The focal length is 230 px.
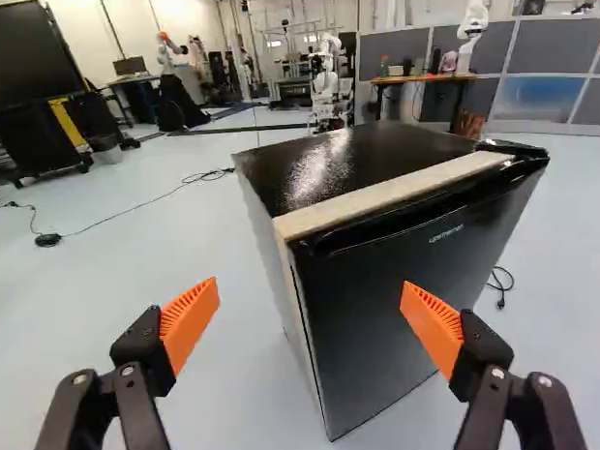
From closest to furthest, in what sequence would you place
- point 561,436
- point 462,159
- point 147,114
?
point 561,436 → point 462,159 → point 147,114

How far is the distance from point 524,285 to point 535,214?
0.772 m

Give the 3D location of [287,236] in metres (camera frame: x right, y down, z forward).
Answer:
(-0.014, 0.014, 0.278)

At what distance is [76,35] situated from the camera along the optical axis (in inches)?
170.58

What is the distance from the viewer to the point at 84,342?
41.54 inches

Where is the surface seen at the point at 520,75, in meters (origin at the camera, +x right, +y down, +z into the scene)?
(2.516, -1.709, 2.490)

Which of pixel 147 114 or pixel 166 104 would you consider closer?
pixel 166 104

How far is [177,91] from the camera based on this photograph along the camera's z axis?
15.676 ft

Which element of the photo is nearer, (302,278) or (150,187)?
(302,278)

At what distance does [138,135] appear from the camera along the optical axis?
4947mm

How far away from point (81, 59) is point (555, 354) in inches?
287.70

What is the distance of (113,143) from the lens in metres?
3.610

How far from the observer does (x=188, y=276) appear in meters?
1.349

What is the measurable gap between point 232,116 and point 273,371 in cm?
615.5

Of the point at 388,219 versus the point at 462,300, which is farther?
the point at 462,300

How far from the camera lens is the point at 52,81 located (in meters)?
2.406

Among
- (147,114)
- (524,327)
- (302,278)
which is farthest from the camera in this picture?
(147,114)

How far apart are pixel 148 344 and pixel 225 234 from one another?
162.9 cm

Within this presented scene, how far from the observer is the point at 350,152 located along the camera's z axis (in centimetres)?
48.7

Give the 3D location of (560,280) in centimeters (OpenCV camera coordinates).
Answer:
(129.5, 27.3, 103.7)

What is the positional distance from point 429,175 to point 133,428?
16.25 inches

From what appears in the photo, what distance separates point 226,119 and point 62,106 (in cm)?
300.8

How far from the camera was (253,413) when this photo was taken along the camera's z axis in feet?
2.359
